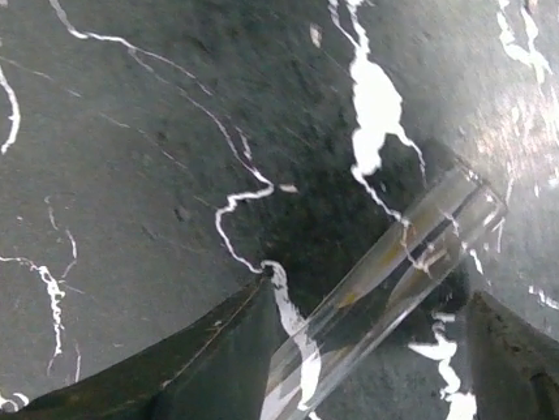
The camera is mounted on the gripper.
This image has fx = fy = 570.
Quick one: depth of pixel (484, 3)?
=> In camera coordinates, pixel (484, 3) has a depth of 12.0 centimeters.
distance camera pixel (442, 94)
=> The z-distance from the camera to pixel (442, 94) is 12.8 centimeters.
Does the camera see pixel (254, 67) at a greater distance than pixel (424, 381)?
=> No.
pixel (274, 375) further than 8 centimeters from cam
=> Yes.
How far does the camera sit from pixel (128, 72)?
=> The camera sees pixel (128, 72) at a depth of 13.4 centimeters.
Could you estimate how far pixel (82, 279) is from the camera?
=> The depth of pixel (82, 279) is 15.5 centimeters.
